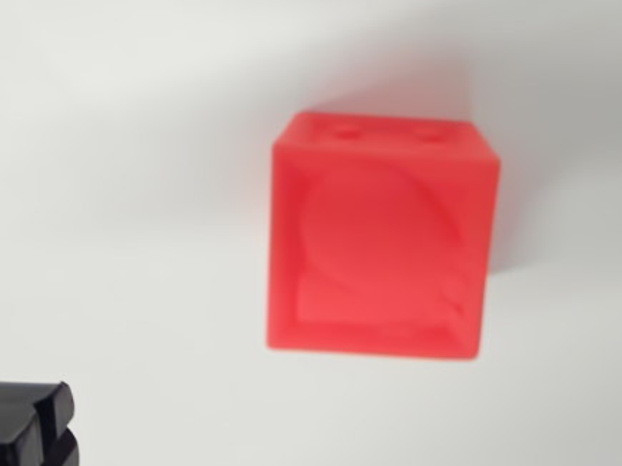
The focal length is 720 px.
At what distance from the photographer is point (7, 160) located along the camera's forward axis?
0.232m

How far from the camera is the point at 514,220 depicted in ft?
0.733

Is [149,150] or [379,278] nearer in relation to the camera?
[379,278]

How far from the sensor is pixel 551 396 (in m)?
0.243

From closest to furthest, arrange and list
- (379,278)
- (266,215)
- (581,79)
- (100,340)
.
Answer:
(379,278) < (581,79) < (266,215) < (100,340)

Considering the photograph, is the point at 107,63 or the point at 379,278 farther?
the point at 107,63

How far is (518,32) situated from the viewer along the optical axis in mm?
204

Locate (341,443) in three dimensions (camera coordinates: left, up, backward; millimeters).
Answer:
(-11, -74, -256)

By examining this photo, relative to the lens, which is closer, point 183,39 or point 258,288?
point 183,39

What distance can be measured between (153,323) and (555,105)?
0.146 meters

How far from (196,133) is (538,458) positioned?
0.161m

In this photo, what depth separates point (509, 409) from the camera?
0.246m

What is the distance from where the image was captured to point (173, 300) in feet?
0.797

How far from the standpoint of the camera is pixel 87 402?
0.259m

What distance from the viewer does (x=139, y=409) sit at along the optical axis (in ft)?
0.846

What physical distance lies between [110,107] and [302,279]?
88mm

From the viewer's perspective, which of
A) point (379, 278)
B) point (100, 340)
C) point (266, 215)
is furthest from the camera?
point (100, 340)

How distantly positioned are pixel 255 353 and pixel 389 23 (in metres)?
0.116

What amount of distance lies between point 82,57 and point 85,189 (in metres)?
0.040

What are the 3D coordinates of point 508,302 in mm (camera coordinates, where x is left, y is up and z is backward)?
(-64, -23, -233)

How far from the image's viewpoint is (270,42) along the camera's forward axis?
0.696 feet

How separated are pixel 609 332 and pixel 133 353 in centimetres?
15.9

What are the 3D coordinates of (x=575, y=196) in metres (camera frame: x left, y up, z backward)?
(-0.082, 0.011, -0.219)
